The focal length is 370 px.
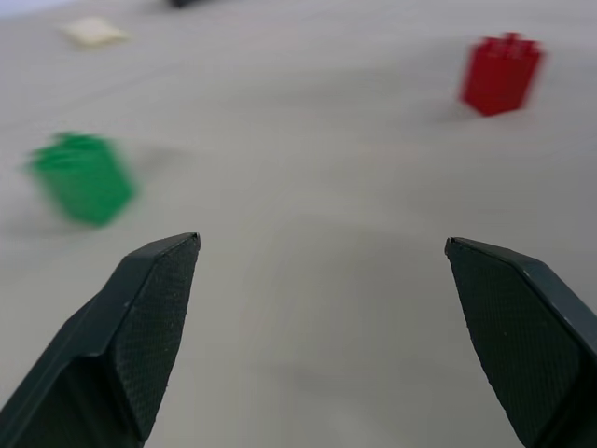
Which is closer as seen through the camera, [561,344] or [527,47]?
[561,344]

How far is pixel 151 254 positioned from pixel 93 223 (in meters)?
0.149

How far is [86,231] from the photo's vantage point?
19.7cm

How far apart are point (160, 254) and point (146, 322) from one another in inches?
0.59

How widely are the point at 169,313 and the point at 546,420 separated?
74 millimetres

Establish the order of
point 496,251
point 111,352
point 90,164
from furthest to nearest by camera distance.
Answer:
point 90,164, point 496,251, point 111,352

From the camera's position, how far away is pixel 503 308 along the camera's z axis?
2.97 inches

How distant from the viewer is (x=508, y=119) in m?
0.230

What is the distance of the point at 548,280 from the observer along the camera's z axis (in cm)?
7.0

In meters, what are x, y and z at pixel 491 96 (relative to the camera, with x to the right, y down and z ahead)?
(0.130, -0.087, 0.245)

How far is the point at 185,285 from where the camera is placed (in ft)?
0.292

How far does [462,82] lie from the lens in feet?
0.871

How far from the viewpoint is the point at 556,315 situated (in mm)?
62

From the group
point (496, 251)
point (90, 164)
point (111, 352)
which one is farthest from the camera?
point (90, 164)

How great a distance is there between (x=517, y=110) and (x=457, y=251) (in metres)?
0.190

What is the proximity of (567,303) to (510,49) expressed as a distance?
23.1 centimetres

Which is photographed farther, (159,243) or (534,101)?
(534,101)

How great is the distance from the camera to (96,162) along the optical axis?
19.5 centimetres

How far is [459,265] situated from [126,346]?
78 mm

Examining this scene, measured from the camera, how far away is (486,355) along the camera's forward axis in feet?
0.264

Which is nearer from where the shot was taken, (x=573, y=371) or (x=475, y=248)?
(x=573, y=371)

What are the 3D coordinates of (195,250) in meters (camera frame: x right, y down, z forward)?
(-0.028, 0.007, 0.099)

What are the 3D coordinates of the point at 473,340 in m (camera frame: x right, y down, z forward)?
(0.041, 0.027, 0.086)
